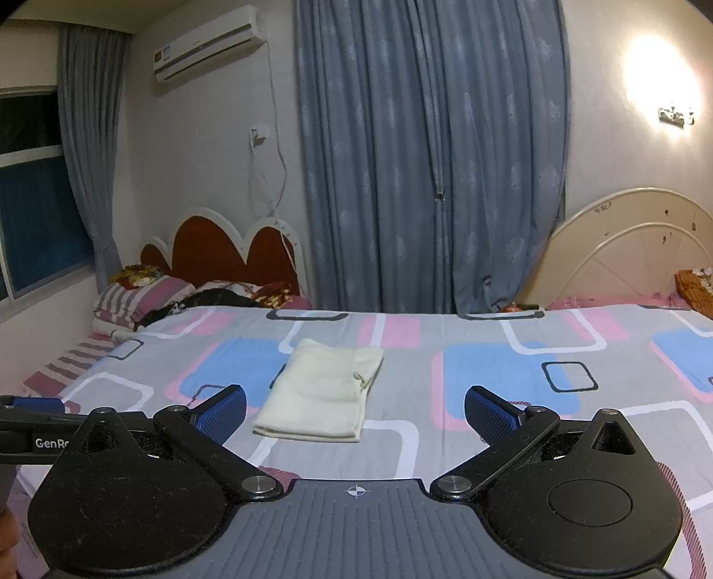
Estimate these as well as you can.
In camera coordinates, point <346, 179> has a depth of 1.6 m.
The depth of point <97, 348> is 1.5 m.
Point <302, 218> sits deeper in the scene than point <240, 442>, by 1.3 m.
